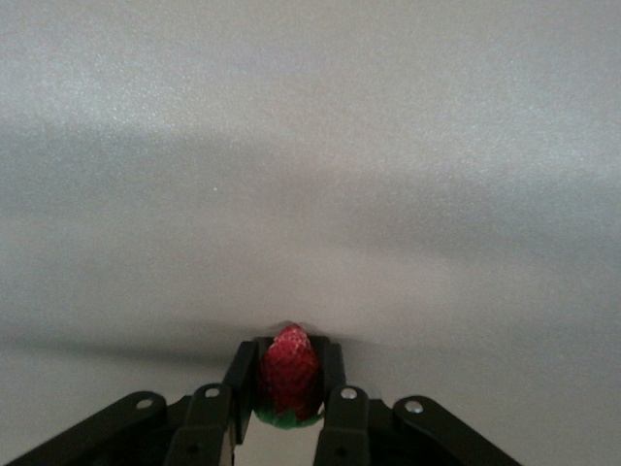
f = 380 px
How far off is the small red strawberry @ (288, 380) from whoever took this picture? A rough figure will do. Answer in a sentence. It's roughly 14 cm from the lens.
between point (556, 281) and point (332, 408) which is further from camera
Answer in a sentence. I'd go with point (556, 281).
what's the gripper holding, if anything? it's holding a red strawberry with green leaves between its fingers.
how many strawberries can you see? there's just one strawberry.
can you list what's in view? there's a red strawberry, a black gripper and a plain greyish surface.
